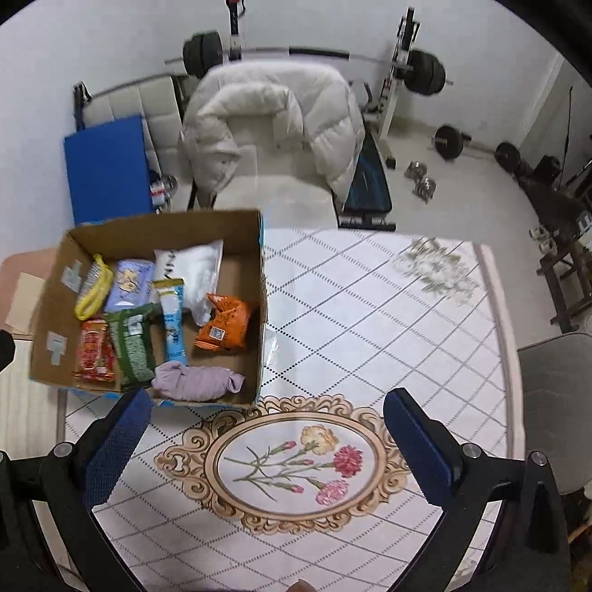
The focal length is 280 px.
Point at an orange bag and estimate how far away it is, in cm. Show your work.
Position in the image: (225, 326)
Edges: (218, 351), (229, 296)
Size in pixels = √((229 − 218)² + (351 − 296)²) = 56 px
Physical size ≈ 7.3 cm
Distance = focal length × physical size / size in pixels = 280 × 7.3 / 56 = 36.5 cm
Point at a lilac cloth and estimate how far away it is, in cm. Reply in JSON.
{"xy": [196, 380], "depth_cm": 32.0}
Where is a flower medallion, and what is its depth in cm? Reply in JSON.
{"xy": [291, 460], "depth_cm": 33.2}
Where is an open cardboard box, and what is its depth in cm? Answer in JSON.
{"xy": [50, 292], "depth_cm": 33.3}
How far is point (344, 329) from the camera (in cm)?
39.7
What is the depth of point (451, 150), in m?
1.449
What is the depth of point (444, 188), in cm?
142.4
